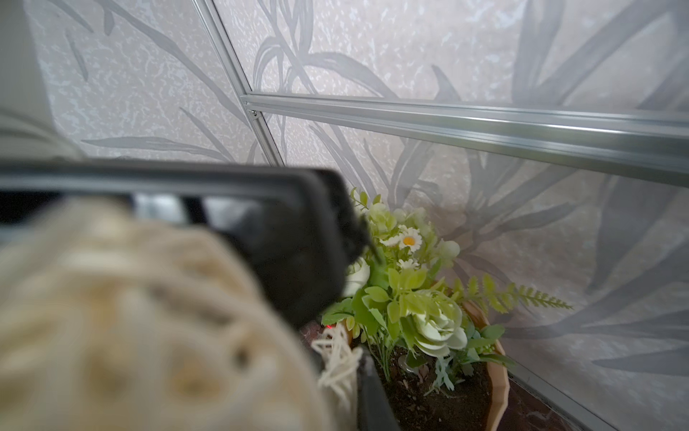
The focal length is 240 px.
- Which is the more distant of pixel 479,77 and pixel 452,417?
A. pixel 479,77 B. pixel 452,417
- B
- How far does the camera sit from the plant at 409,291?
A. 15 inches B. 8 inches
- B
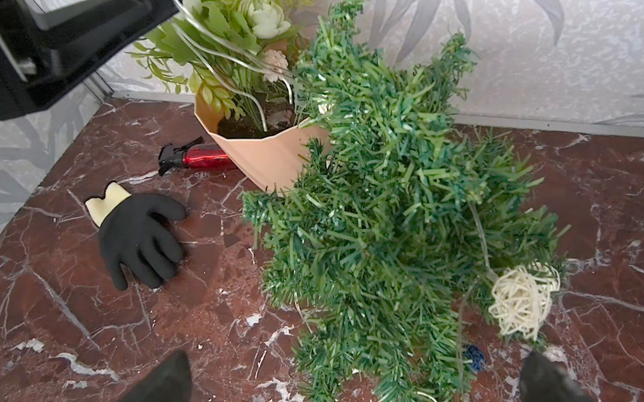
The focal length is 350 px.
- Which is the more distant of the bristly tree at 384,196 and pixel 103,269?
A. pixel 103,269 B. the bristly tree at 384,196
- A
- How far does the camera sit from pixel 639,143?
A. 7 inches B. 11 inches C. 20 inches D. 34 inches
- C
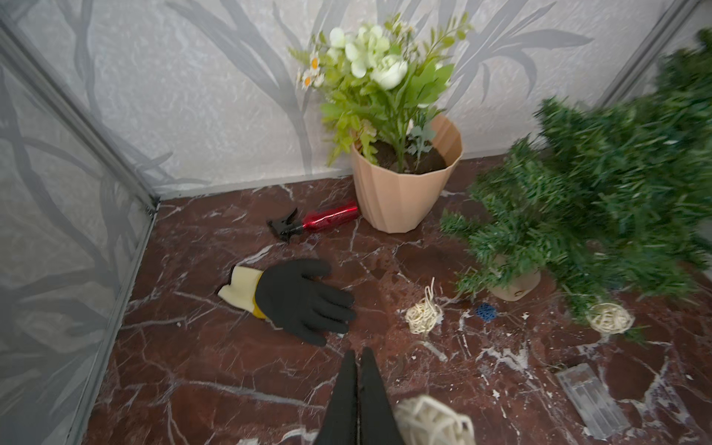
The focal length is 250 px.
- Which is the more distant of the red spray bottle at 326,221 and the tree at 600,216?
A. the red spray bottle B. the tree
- A
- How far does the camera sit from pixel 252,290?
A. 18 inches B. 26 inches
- A
